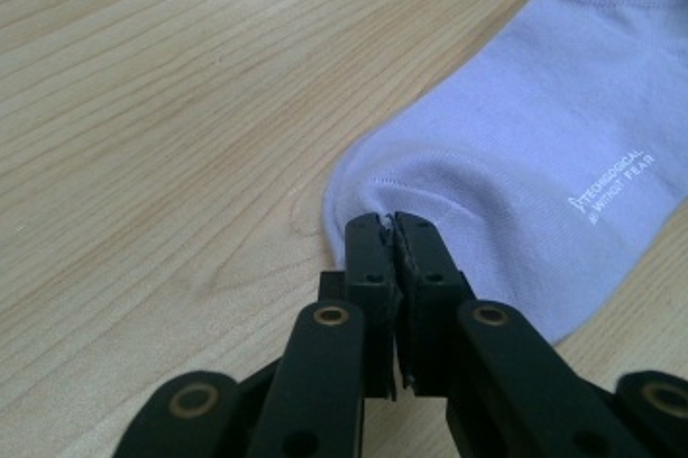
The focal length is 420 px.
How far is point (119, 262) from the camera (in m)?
0.119
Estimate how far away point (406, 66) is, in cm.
15.3
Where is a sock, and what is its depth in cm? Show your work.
Position in the image: (549, 152)
Endpoints: (477, 55), (641, 254)
Span in pixels = √((641 − 477)² + (254 − 55)²) = 258 px
True span ≈ 8.2 cm
Distance = focal length × true span ÷ span in pixels = 420 × 8.2 ÷ 258 = 13.3 cm
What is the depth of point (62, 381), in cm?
10.7
